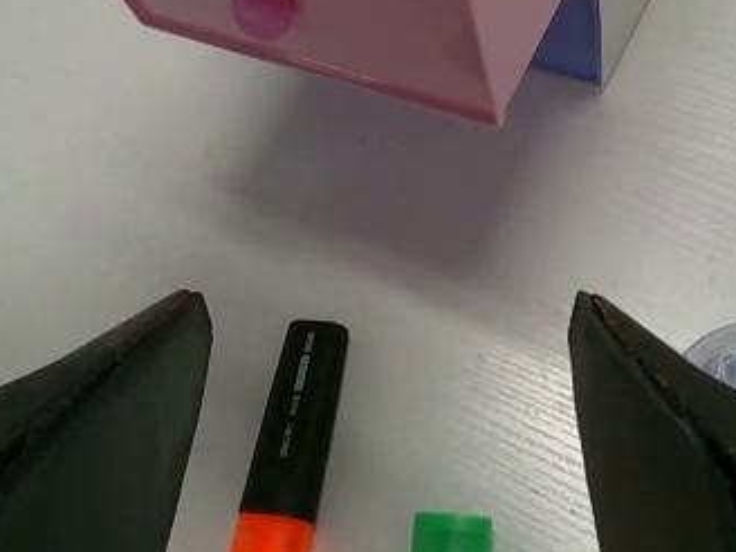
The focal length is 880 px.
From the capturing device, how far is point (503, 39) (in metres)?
0.243

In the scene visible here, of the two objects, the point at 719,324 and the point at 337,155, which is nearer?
the point at 719,324

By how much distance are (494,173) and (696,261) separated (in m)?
0.087

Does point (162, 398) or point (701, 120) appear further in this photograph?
point (701, 120)

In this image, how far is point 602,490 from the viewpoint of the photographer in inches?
4.96

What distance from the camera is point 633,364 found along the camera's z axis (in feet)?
0.357

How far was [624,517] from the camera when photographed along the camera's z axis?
0.368 ft

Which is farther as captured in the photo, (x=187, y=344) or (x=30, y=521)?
(x=187, y=344)

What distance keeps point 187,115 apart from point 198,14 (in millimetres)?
117

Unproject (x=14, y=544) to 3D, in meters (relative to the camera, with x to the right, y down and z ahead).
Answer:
(-0.033, 0.025, 0.085)

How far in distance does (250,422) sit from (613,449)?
234 mm

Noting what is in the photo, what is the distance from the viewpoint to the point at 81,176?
414 mm

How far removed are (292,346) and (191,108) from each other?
0.141 m

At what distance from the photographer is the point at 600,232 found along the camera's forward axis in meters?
0.332

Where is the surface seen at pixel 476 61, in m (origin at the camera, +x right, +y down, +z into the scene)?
(0.031, -0.060, 0.242)

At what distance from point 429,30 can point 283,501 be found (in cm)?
16.5

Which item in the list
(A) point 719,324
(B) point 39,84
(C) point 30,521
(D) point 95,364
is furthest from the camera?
(B) point 39,84

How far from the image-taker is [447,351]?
32.9 cm

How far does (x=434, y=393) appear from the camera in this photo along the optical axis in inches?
12.74

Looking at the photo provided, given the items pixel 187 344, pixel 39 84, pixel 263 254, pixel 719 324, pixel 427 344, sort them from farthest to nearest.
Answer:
pixel 39 84, pixel 263 254, pixel 427 344, pixel 719 324, pixel 187 344

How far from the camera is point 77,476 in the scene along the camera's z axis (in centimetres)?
9.9

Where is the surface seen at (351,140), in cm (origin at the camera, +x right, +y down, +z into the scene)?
(-0.7, -5.9, 38.1)

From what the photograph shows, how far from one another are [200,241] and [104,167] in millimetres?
70
